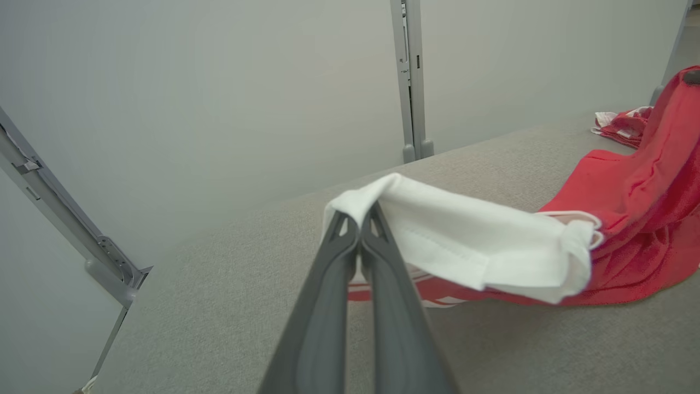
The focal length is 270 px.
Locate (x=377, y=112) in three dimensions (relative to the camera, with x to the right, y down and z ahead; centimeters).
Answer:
(8.3, -23.0, 79.8)

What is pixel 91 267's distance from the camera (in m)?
0.649

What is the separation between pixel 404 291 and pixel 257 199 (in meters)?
0.824

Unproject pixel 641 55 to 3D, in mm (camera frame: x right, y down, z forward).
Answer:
(1083, -497, 922)

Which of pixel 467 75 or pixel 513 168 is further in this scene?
pixel 467 75

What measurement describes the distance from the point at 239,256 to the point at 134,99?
0.542 meters

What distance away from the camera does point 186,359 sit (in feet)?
0.875

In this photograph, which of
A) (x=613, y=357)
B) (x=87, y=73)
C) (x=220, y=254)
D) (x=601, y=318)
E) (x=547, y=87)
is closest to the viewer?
(x=613, y=357)

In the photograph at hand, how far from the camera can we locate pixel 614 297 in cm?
22.7

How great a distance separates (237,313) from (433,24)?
80.6 centimetres

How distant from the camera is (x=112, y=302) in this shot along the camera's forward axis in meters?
0.687

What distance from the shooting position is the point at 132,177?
710mm

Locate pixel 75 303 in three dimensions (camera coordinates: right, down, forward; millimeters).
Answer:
(-635, 265, 583)

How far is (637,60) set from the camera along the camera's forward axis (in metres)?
0.928

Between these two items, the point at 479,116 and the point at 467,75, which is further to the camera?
the point at 479,116

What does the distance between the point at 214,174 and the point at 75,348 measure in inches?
19.53

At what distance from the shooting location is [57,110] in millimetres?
592

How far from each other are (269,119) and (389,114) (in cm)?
35.1

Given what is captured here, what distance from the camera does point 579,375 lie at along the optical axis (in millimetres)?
195

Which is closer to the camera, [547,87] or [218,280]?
[218,280]

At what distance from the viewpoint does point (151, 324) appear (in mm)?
319

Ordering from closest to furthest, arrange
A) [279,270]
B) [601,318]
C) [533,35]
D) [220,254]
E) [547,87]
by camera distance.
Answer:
[601,318], [279,270], [220,254], [533,35], [547,87]

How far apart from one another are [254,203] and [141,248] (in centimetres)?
38.0
